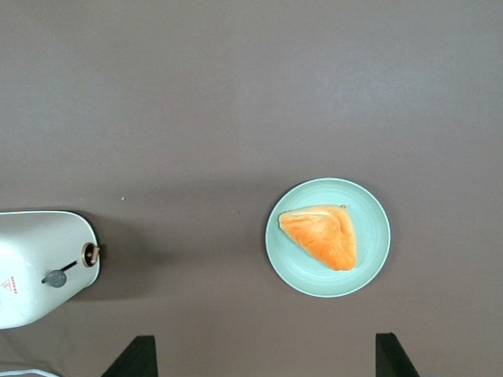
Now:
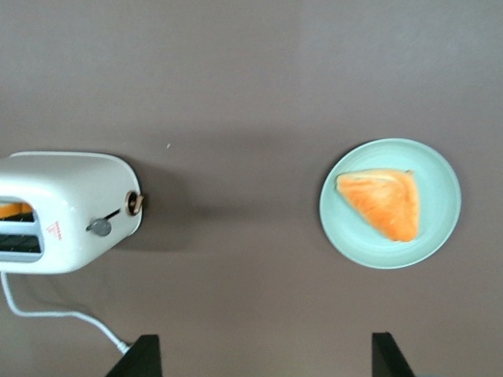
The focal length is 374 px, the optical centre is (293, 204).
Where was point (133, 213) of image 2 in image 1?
[90, 264]
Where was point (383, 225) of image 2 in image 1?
[324, 256]
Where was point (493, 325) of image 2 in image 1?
[439, 342]
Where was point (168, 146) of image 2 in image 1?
[122, 198]
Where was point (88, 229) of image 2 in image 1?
[43, 282]
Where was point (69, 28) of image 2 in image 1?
[27, 99]
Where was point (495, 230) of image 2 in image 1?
[426, 253]
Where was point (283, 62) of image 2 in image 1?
[222, 118]
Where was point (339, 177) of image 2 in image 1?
[280, 216]
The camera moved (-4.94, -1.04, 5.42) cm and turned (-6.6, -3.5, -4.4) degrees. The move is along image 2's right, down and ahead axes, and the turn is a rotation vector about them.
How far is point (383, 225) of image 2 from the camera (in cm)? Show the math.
Same point in image 1: (324, 256)
Lens distortion: small
Corrected for the turn = (324, 256) rotated by (6.6, 3.5, 4.4) degrees = (344, 216)
Parallax in x = 344 - 383 = -39 px
Pixels from centre = 344 - 293 = 51 px
Depth = (focal length * move right - pixels from centre * move ahead) / parallax = (374 * (-4.94) - 51 * 5.42) / (-39) = (-1847.56 - 276.42) / (-39) = -2123.98 / (-39) = 54.5 cm
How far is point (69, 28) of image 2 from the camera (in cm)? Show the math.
Same point in image 1: (27, 99)
Lens distortion: small
Corrected for the turn = (27, 99) rotated by (6.6, 3.5, 4.4) degrees = (60, 36)
Parallax in x = 60 - 69 = -9 px, too small to triangulate
Depth by eye ~ 53.1 cm
